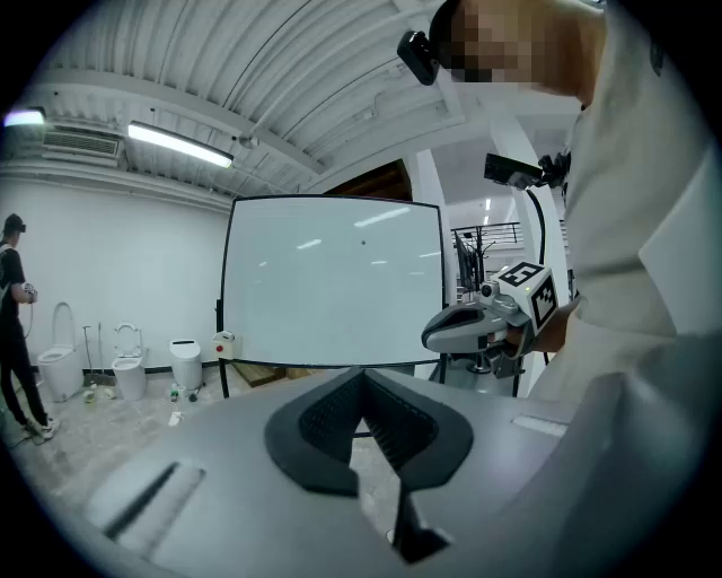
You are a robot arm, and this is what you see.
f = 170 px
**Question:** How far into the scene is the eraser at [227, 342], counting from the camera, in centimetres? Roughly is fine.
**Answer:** approx. 65 centimeters

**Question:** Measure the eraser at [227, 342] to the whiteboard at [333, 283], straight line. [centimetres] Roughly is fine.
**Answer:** approx. 58 centimeters

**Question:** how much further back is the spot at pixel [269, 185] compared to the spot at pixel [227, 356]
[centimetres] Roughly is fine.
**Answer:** approx. 153 centimeters

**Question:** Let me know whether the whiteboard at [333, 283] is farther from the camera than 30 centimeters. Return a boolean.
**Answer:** true

